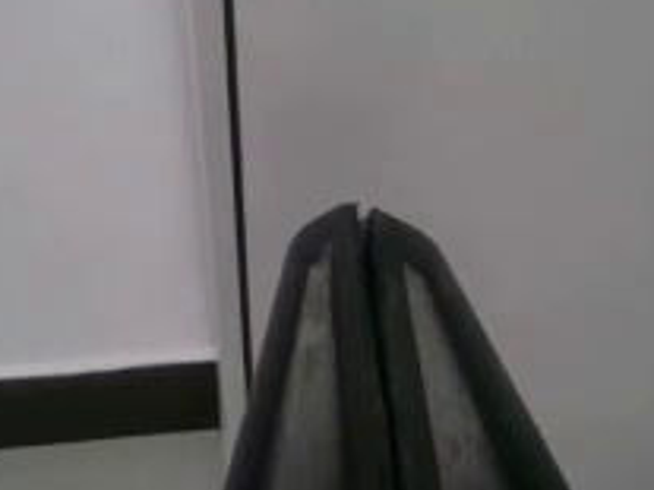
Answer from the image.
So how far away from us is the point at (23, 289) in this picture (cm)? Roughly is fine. 74 cm.
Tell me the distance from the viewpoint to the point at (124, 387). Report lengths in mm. 793 mm.
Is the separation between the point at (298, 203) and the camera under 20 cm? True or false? False.
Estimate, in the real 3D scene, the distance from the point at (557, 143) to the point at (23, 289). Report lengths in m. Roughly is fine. 0.48 m.
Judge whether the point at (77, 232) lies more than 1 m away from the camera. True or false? False.
